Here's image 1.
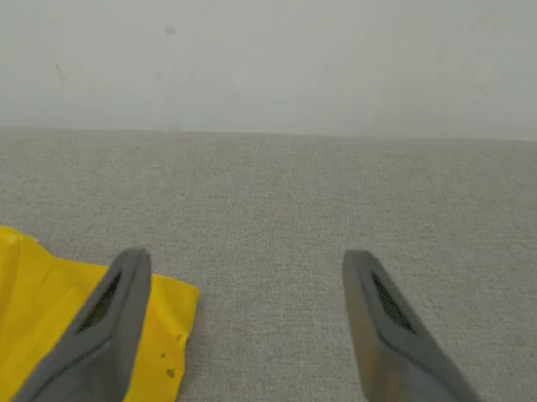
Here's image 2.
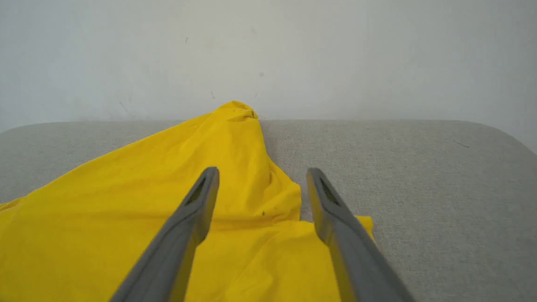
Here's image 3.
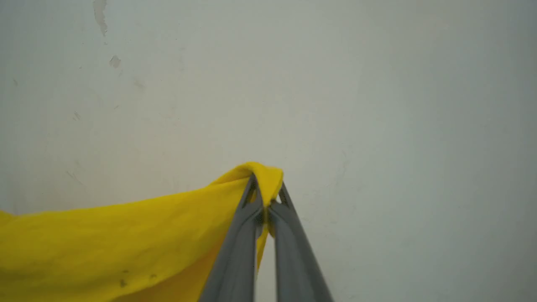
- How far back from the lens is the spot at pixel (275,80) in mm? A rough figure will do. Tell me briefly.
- 281 mm, roughly.
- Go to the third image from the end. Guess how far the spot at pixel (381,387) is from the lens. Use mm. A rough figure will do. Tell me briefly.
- Close to 85 mm.
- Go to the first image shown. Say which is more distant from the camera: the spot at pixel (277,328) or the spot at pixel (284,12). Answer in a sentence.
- The farther one is the spot at pixel (284,12).
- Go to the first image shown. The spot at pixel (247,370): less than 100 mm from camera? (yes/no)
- no
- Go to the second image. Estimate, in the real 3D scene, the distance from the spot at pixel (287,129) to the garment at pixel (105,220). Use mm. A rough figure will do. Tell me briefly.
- roughly 278 mm
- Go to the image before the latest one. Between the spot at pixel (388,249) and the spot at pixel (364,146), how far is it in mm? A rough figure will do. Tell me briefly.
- Close to 167 mm.
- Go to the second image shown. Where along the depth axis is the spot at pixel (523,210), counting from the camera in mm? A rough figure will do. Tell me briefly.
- About 243 mm.
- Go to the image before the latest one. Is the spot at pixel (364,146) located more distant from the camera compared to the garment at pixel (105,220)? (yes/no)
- yes
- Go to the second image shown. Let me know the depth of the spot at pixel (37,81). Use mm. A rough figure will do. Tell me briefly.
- Around 600 mm.
